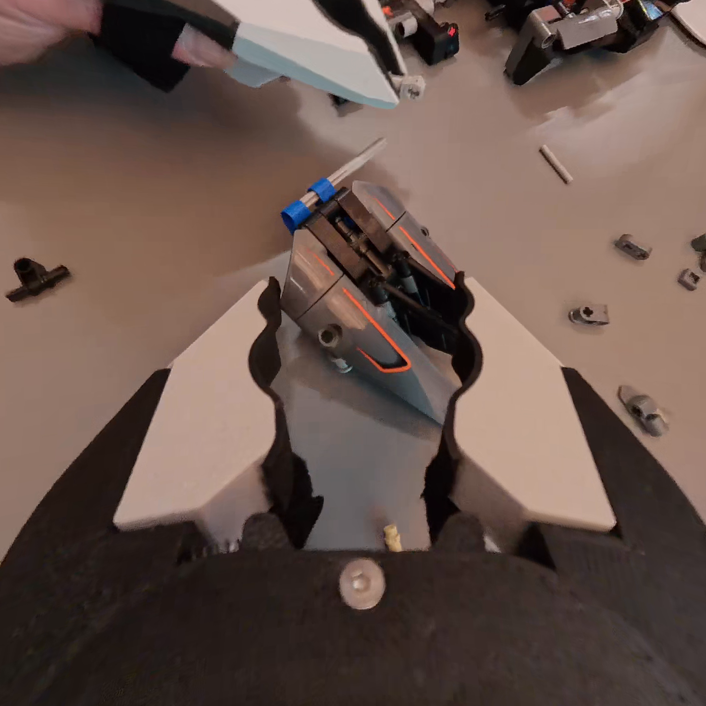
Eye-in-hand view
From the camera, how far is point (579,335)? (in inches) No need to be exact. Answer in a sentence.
The range from the camera to point (579,335) is 7 in.

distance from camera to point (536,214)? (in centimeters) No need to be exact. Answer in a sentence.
Point (536,214) sits 18 cm from the camera.

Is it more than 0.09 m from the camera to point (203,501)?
no

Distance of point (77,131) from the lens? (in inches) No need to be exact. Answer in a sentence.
From the viewpoint of this photo, point (77,131) is 7 in away.

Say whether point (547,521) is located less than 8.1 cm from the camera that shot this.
yes

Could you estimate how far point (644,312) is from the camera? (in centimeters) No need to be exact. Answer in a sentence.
Point (644,312) sits 17 cm from the camera.

